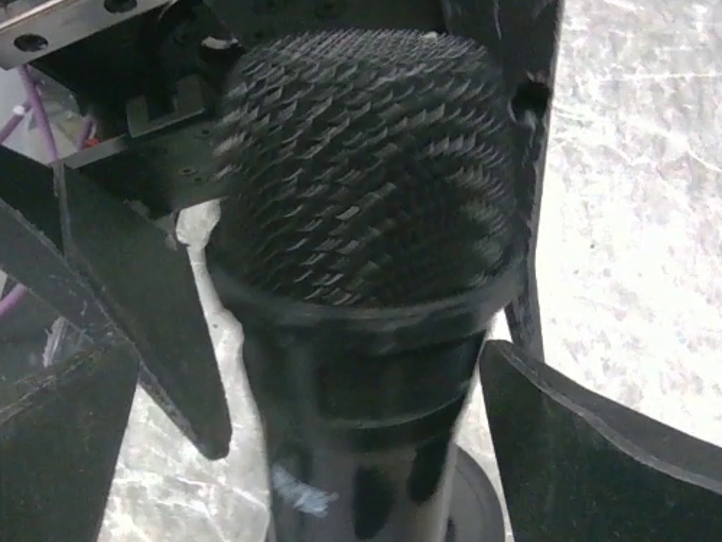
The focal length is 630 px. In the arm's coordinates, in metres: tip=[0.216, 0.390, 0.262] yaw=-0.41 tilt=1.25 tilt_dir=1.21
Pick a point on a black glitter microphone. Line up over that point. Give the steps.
Black glitter microphone: at (364, 271)
Where the gripper would land: (303, 353)
Gap right in the picture ≈ 0.021 m
Gap up in the picture ≈ -0.002 m
Picture right, in the arm's axes = (cos(yaw), sin(yaw)) = (cos(-0.41), sin(-0.41)) = (0.917, -0.399)
Picture up, in the arm's axes = (-sin(yaw), cos(yaw)) = (0.399, 0.917)
Move = gap right × picture right + gap up × picture up = 0.021 × (0.917, -0.399) + (-0.002) × (0.399, 0.917) = (0.018, -0.010) m
Goal = tip + move = (0.216, 0.390) + (0.018, -0.010) = (0.234, 0.380) m
Distance to move = √(0.018² + (-0.010)²) = 0.021 m
Lined up before moving (within 0.02 m)? 0.021 ≥ 0.02, so no
